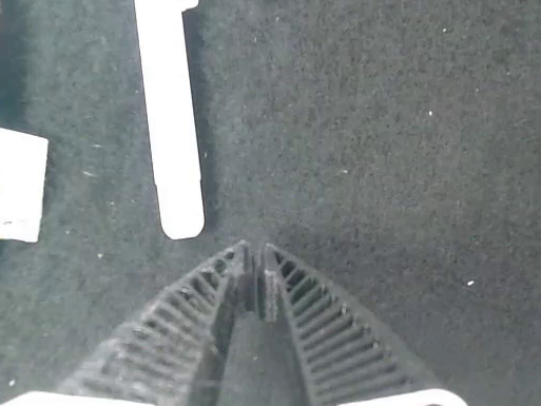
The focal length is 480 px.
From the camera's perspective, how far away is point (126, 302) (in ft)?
0.47

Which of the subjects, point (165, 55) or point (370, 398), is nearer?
point (370, 398)

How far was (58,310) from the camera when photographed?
14.5cm

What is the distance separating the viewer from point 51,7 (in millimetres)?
147

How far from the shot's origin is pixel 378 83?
14.4 centimetres

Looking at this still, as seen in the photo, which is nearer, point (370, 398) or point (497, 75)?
point (370, 398)

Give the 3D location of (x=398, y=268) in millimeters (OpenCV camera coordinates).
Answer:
(38, 19, 142)

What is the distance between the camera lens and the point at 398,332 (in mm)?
142

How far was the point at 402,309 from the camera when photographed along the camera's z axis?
0.464ft

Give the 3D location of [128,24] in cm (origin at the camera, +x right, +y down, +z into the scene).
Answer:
(-4.3, -5.4, 14.6)

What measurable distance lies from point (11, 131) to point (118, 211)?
39 mm

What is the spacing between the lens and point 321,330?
0.329 feet

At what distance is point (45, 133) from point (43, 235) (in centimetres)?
3.1

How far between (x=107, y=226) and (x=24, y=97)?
4.6 centimetres

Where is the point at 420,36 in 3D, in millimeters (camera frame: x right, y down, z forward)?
(45, -50, 142)

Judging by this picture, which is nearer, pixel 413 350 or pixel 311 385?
pixel 311 385

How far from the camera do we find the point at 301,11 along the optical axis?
0.476 feet

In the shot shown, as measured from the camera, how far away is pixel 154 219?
0.14m

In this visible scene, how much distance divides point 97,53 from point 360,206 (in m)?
0.09

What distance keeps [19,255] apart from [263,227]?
0.07 m

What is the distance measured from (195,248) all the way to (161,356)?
0.06 metres
